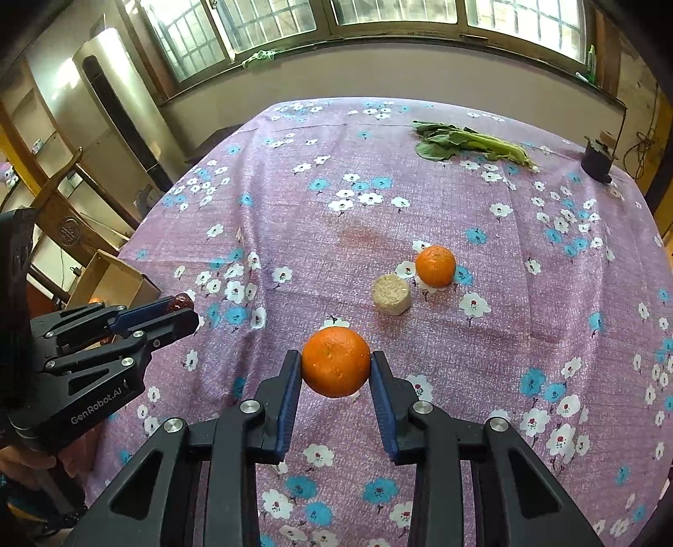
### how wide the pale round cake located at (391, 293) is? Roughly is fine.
roughly 3 centimeters

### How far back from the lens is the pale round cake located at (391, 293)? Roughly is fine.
The depth is 19 centimeters.

